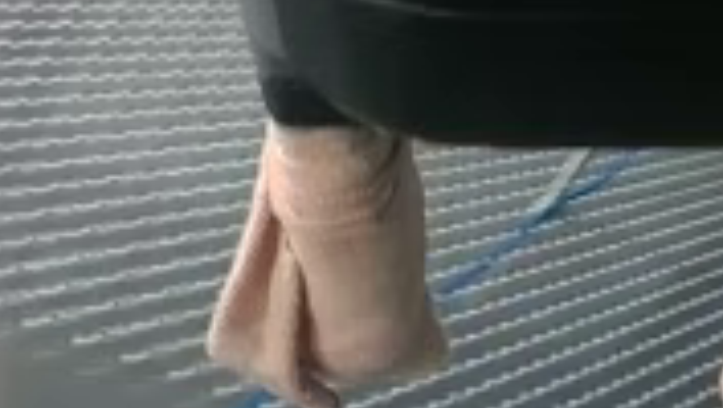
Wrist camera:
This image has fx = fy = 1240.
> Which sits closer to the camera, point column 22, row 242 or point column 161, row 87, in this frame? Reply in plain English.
The closer one is point column 22, row 242.
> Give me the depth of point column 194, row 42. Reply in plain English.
Its depth is about 0.721 m.
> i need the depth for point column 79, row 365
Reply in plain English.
0.505 m.
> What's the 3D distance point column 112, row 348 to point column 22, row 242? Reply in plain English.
Roughly 0.064 m.
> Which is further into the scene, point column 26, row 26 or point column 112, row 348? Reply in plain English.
That would be point column 26, row 26.
